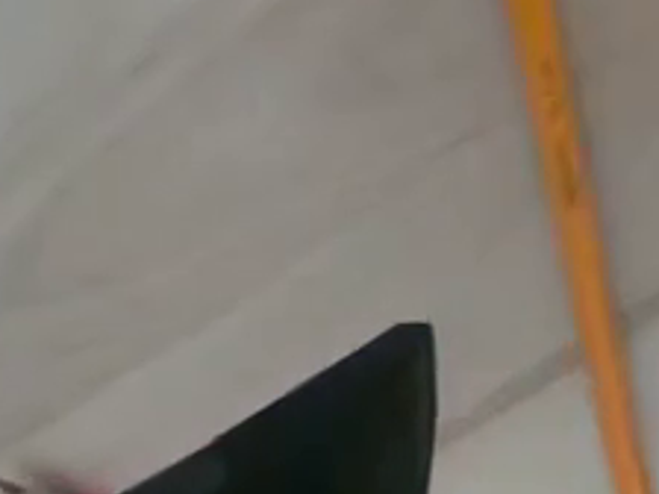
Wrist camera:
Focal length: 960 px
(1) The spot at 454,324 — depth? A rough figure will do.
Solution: Somewhere near 19cm.
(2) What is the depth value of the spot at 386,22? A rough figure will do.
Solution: I'd say 16cm.
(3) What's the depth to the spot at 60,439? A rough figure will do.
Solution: I'd say 21cm.
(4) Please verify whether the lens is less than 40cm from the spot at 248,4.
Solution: yes
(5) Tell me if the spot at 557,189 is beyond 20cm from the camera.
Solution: no
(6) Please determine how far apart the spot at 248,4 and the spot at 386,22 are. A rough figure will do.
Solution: approx 2cm
